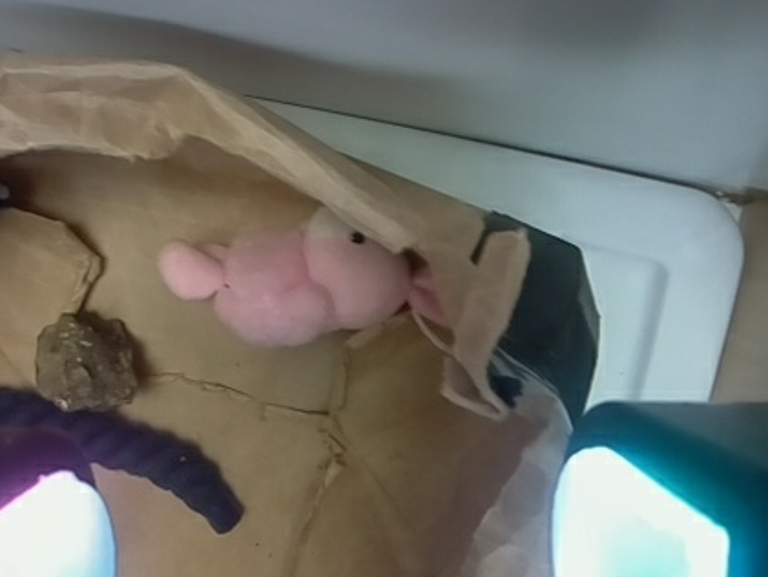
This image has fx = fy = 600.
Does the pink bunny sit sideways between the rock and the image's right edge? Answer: Yes
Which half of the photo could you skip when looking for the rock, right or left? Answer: Right
